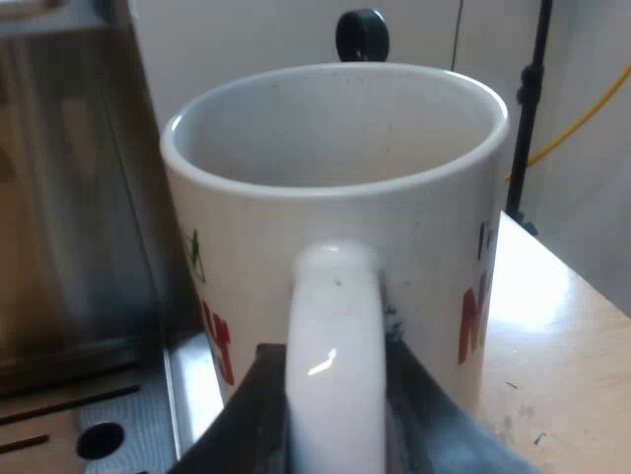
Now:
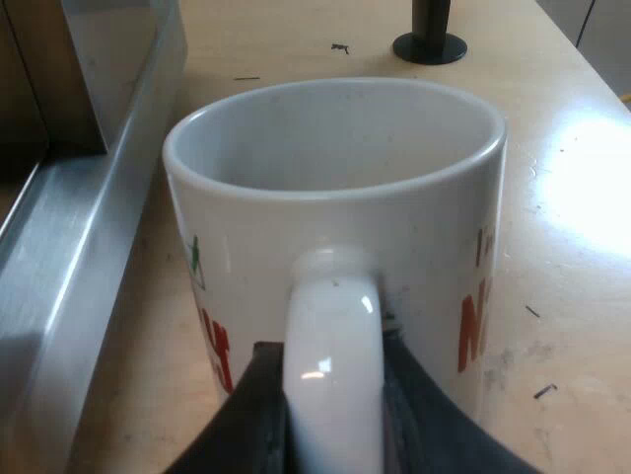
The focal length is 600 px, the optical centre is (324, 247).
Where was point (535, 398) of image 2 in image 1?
[533, 444]
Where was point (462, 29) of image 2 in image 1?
hidden
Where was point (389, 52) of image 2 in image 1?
hidden
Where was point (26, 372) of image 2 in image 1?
out of view
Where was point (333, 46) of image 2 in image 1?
hidden
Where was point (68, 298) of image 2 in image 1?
hidden
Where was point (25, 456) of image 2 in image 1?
out of view
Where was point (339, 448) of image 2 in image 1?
moved
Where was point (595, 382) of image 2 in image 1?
[566, 425]
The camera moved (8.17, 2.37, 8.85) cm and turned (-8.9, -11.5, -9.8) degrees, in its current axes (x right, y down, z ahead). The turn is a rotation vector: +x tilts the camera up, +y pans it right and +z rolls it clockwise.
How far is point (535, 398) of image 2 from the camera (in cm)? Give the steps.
Same point in image 1: (533, 444)
Lens distortion: small
Corrected for the turn = (533, 444) rotated by (8.9, 11.5, 9.8) degrees = (635, 402)
Shift in x = 635 - 535 = 100 px
Pixels from centre = 635 - 324 = 311 px
Depth = (focal length × move right - pixels from centre × move ahead) / shift = (600 × 8.17 - 311 × 8.85) / 100 = (4902 - 2752.35) / 100 = 2149.65 / 100 = 21.5 cm
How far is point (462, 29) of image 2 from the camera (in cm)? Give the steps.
Same point in image 1: hidden, so can't triangulate
Depth ≈ 45.3 cm
